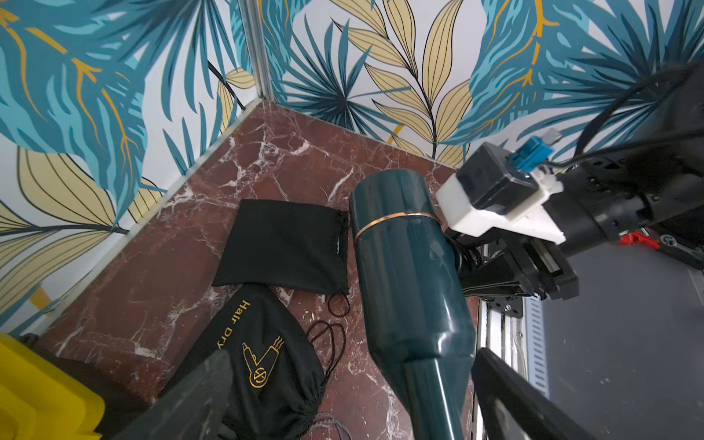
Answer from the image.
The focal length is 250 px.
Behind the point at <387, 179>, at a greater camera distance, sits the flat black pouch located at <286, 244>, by 329mm.
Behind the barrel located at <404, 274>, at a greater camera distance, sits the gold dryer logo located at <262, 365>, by 224mm.
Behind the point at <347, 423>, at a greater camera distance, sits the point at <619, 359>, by 96mm.
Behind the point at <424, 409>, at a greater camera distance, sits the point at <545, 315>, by 403mm.
